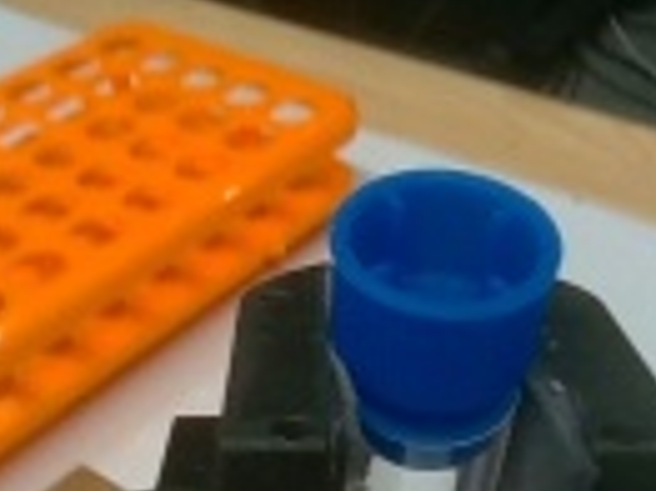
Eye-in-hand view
Is the gap between the camera and point (167,182) smaller than 0.1 m? (yes/no) no
Is the gap between the camera and point (433,107) smaller than 1 m? (yes/no) yes
Is the gap between the camera and point (67,488) smaller than 0.1 m? (yes/no) no
